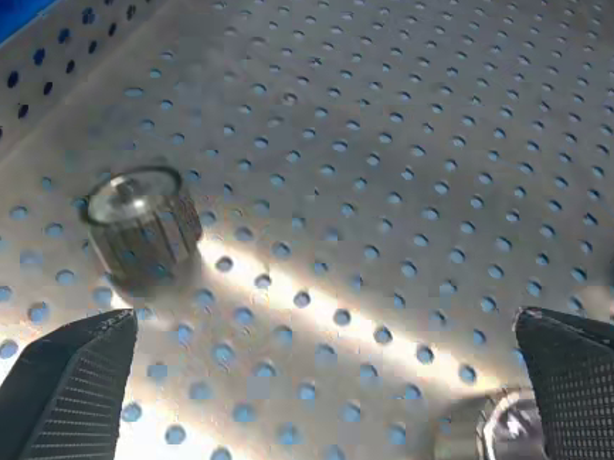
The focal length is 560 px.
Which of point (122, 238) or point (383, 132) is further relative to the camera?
point (383, 132)

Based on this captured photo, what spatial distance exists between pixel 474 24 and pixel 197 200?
0.21 meters

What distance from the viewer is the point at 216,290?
20.6cm

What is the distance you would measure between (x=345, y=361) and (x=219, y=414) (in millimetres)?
49

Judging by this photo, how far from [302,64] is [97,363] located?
0.787 feet

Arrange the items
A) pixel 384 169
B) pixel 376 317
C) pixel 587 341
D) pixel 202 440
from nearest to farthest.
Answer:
pixel 587 341 → pixel 202 440 → pixel 376 317 → pixel 384 169

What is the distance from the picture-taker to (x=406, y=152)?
26.8 centimetres

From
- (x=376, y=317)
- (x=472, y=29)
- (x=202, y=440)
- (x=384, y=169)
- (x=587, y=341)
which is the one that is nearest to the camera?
(x=587, y=341)

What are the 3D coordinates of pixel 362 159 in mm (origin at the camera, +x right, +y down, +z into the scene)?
(25, -32, 260)

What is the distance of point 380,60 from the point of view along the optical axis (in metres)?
0.31

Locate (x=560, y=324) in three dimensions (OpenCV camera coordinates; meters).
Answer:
(0.041, 0.015, 0.092)

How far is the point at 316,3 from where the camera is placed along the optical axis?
327 mm

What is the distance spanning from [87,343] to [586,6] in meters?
0.39

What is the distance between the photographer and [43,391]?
65mm

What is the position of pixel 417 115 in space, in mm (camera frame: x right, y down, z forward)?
(54, -57, 285)

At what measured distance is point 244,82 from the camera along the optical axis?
27.8 cm

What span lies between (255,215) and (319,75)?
98mm

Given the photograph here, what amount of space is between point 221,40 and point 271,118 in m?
0.06

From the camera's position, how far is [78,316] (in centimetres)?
19.0

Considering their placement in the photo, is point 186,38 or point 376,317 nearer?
point 376,317

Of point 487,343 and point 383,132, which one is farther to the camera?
point 383,132

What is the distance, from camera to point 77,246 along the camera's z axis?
8.08 inches

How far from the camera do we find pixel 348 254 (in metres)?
0.23
